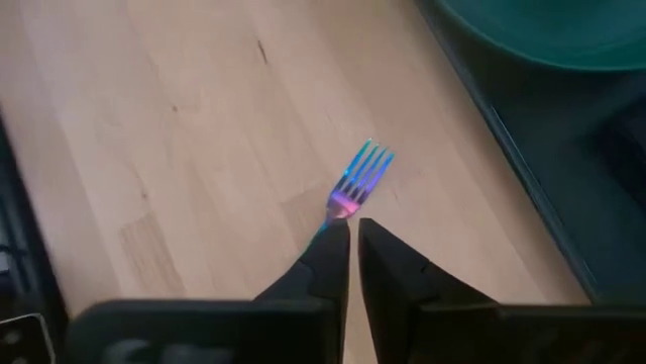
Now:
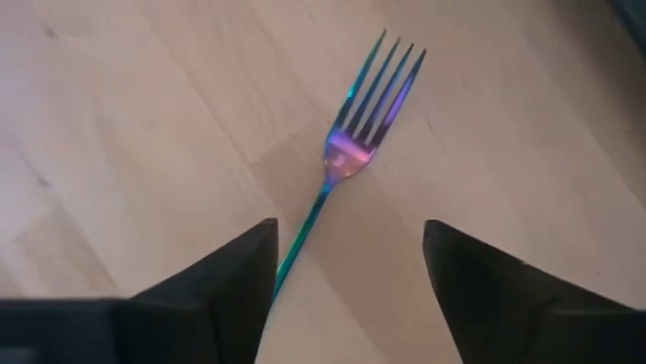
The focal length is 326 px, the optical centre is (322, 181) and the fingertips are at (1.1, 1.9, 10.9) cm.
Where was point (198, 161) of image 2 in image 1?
[247, 197]
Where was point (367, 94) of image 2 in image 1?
[357, 172]
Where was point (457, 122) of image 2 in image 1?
[411, 196]
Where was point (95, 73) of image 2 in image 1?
[194, 135]
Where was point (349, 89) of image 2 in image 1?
[346, 169]
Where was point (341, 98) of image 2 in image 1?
[341, 173]
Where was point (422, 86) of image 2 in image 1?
[391, 172]
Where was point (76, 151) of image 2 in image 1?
[170, 179]
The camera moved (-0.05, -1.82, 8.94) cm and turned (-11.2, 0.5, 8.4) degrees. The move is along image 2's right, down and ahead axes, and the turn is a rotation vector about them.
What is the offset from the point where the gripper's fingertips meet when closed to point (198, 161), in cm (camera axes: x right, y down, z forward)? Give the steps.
Match in image 1: (247, 197)
Lens distortion: small
With the camera's turn undone = (247, 197) rotated by (11.2, -0.5, -8.4) degrees = (242, 144)
Disparity in x = 242 - 198 = 44 px
Pixels from centre = 242 - 322 = -80 px
Depth = (focal length * move right - pixels from centre * move ahead) / disparity = (326 * (-0.05) - (-80) * 8.94) / 44 = (-16.3 - (-715.2)) / 44 = 698.9 / 44 = 15.9 cm
Right of the camera = (x - centre x) * depth / focal length = (198 - 322) * 15.9 / 326 = -6.0 cm
Down from the camera = (y - centre y) * depth / focal length = (161 - 181) * 15.9 / 326 = -1.0 cm
Offset = (right, down, depth) - fingertips = (-6.0, -1.0, 15.9) - (1.1, 1.9, 10.9) = (-7.1, -2.9, 5.0) cm
Between the fingers? no
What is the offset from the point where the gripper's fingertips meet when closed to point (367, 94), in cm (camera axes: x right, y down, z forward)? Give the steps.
Match in image 1: (357, 172)
Lens distortion: small
With the camera's turn undone = (357, 172) rotated by (11.2, -0.5, -8.4) degrees = (349, 102)
Disparity in x = 349 - 367 = -18 px
Pixels from centre = 349 - 322 = 27 px
Depth = (focal length * move right - pixels from centre * move ahead) / disparity = (326 * (-0.05) - 27 * 8.94) / (-18) = (-16.3 - 241.38) / (-18) = -257.68 / (-18) = 14.3 cm
Right of the camera = (x - centre x) * depth / focal length = (367 - 322) * 14.3 / 326 = 2.0 cm
Down from the camera = (y - centre y) * depth / focal length = (94 - 181) * 14.3 / 326 = -3.8 cm
Offset = (right, down, depth) - fingertips = (2.0, -3.8, 14.3) - (1.1, 1.9, 10.9) = (0.9, -5.7, 3.4) cm
Between the fingers? no
